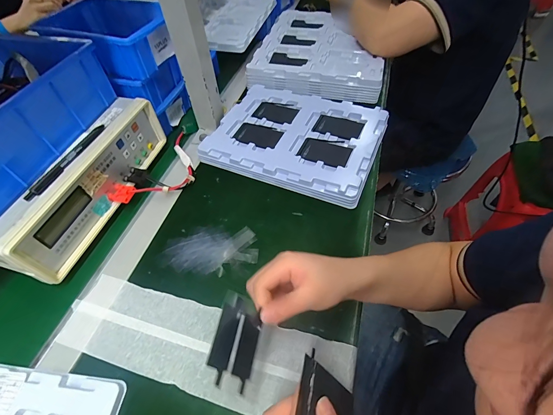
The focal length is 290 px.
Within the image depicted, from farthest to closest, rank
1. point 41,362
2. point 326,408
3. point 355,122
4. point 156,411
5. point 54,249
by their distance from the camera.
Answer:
point 355,122 > point 54,249 > point 41,362 > point 156,411 > point 326,408

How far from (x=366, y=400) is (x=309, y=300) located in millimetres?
344

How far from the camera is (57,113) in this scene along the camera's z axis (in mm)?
377

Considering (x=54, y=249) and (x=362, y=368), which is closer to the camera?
(x=54, y=249)

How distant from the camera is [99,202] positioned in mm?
420

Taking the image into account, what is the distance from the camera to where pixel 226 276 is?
0.39 meters

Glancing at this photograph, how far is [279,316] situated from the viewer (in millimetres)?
262

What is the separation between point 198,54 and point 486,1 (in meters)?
0.53

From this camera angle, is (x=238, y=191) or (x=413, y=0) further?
(x=413, y=0)

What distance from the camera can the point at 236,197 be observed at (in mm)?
468

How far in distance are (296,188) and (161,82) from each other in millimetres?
303

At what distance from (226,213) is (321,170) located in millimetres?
159

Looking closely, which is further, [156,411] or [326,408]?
[156,411]

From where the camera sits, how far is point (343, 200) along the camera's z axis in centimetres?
42.9

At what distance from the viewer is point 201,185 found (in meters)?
0.48

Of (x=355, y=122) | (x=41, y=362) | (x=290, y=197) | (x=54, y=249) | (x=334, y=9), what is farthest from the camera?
(x=334, y=9)

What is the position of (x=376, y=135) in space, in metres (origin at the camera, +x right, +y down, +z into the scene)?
(0.168, -0.121, 0.490)

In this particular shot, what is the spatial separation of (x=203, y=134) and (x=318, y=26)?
413 mm

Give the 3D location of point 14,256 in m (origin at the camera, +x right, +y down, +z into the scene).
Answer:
(-0.283, 0.053, 0.315)

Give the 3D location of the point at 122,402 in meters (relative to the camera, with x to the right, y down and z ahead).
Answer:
(-0.159, 0.201, 0.302)

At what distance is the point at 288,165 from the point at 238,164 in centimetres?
8.3

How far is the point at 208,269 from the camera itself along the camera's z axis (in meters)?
0.39

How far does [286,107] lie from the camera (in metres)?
0.56
